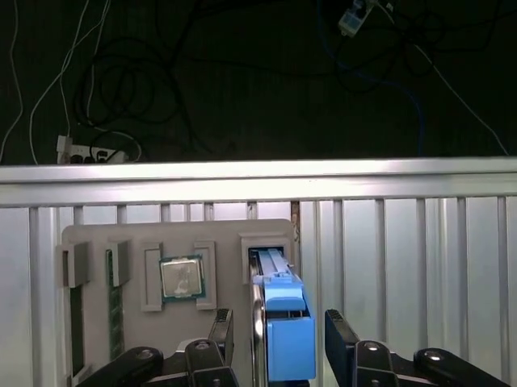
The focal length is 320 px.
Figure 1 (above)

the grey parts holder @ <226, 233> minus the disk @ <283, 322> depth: 15.0 cm.
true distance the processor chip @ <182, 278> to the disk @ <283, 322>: 15.6 cm.
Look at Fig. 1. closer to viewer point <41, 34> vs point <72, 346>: Point <72, 346>.
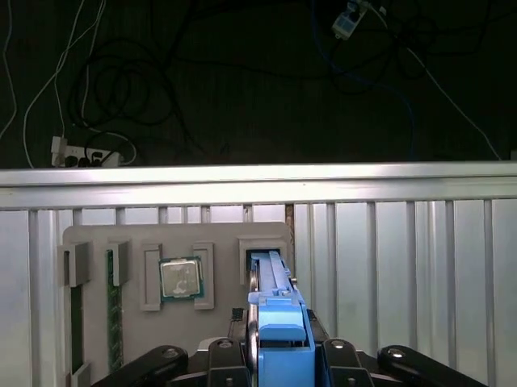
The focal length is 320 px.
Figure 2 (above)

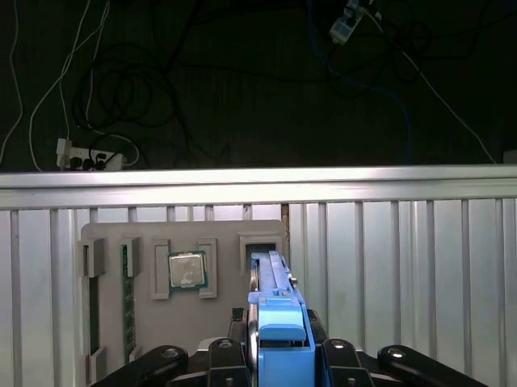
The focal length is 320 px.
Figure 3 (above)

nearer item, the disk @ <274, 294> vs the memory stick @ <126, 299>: The disk.
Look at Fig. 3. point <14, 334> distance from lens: 32.3 cm.
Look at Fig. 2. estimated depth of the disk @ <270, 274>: 19.7 cm.
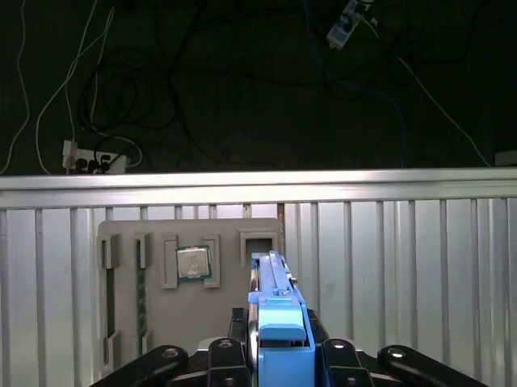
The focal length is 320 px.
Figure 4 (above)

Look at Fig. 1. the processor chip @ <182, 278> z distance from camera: 27.2 cm.
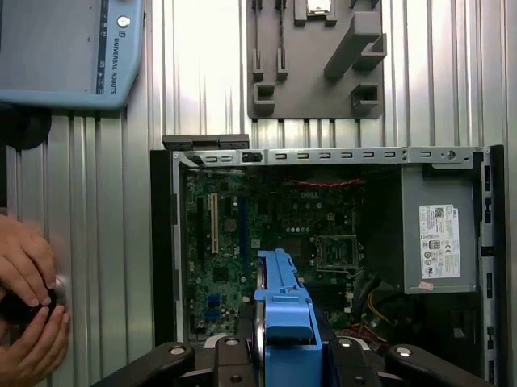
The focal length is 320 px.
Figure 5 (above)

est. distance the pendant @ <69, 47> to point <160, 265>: 35.9 cm.
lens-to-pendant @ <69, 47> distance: 45.2 cm.
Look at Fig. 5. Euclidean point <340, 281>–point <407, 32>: 40.1 cm.
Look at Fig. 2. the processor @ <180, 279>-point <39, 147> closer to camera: The processor @ <180, 279>.
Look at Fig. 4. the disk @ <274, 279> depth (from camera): 16.8 cm.
